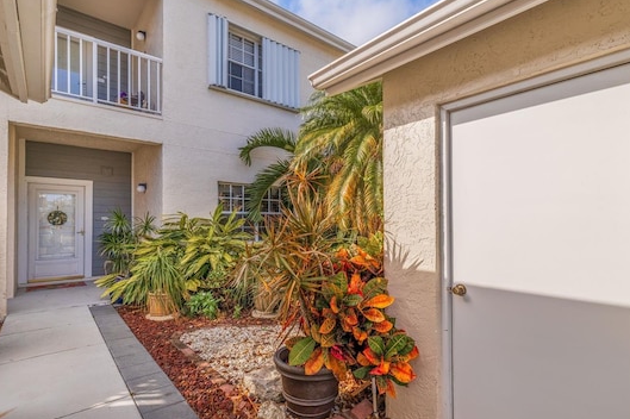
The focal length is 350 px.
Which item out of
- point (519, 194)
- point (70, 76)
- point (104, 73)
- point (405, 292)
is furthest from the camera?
point (104, 73)

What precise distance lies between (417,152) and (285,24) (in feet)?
27.2

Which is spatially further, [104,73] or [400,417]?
[104,73]

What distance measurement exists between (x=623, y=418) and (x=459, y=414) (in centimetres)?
104

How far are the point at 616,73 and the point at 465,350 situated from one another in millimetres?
2044

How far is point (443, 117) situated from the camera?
9.03 ft

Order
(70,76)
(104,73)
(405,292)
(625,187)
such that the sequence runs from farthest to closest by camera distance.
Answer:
(104,73), (70,76), (405,292), (625,187)

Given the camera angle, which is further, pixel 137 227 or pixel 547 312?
pixel 137 227

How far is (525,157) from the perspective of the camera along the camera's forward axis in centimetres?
231

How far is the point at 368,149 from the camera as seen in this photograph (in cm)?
555

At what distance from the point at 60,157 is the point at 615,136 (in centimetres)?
1050

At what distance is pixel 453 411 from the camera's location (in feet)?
8.66

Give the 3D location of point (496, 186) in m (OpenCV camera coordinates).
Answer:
(1.30, -0.16, 2.45)

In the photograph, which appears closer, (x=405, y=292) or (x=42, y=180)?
(x=405, y=292)

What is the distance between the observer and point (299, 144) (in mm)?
6803

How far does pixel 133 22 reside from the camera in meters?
9.31

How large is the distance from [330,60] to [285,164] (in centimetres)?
464

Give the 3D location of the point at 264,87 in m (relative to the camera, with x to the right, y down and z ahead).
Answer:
(-1.31, -3.23, 9.31)

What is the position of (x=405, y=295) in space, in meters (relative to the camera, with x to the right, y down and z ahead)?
(0.77, 0.73, 2.87)

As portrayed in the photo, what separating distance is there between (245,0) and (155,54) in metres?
2.59

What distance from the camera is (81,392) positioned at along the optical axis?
3381 mm

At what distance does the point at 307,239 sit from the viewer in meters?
3.05

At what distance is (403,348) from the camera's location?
8.74 ft
